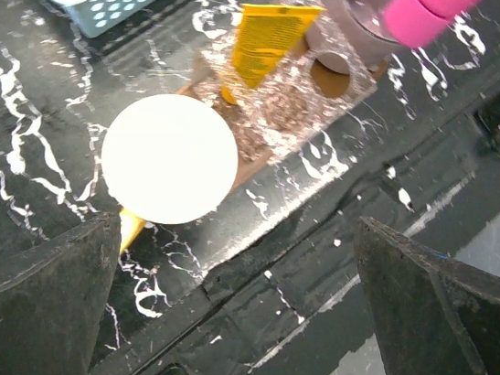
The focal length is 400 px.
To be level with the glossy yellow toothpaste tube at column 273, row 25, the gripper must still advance 133 mm.
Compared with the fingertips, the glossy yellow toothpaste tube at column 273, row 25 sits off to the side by 21 mm to the right.
